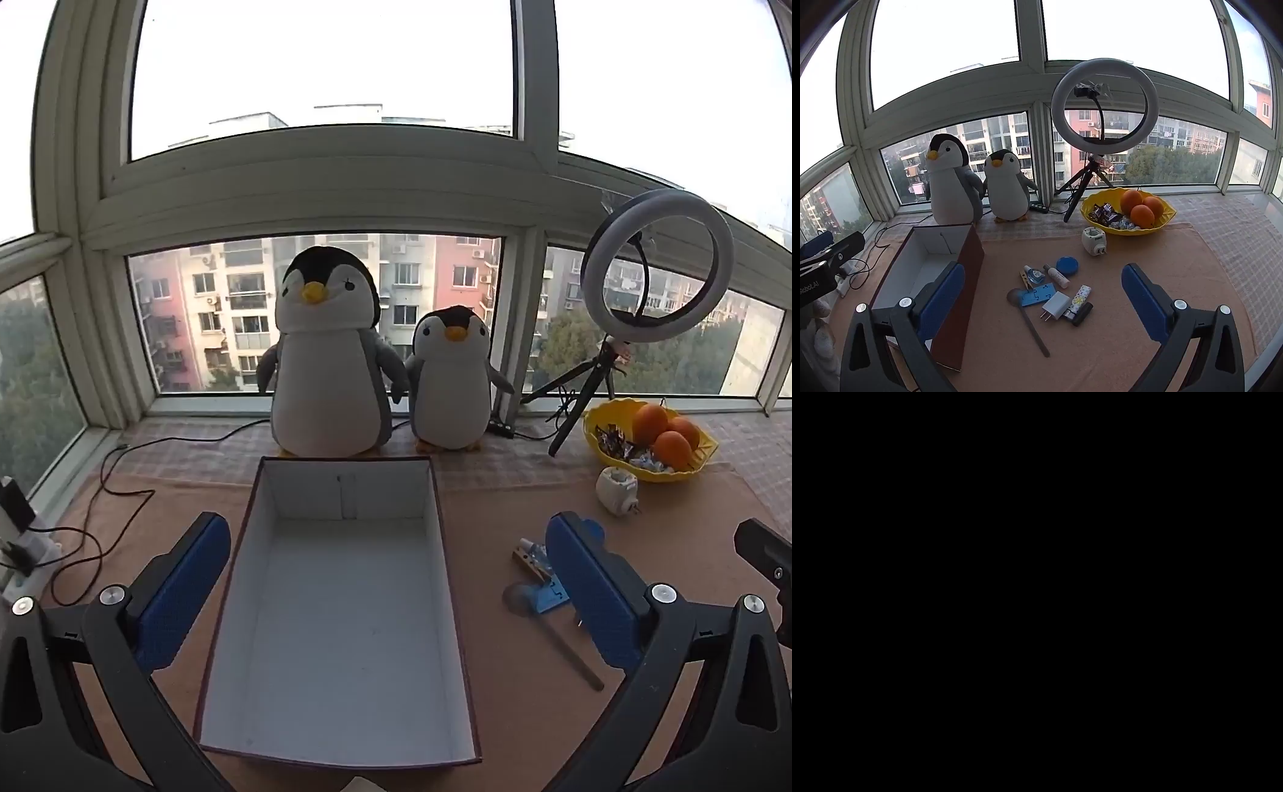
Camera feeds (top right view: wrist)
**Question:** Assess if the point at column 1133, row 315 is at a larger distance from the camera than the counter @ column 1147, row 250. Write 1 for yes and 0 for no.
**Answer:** 0

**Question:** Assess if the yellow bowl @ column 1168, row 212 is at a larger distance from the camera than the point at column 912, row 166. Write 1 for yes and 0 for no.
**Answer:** 0

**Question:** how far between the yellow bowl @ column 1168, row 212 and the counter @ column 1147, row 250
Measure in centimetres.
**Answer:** 16.4

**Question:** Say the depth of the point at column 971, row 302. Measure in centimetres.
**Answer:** 33.5

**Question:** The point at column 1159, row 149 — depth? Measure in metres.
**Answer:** 0.583

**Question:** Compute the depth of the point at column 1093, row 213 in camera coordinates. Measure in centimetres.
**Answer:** 50.9

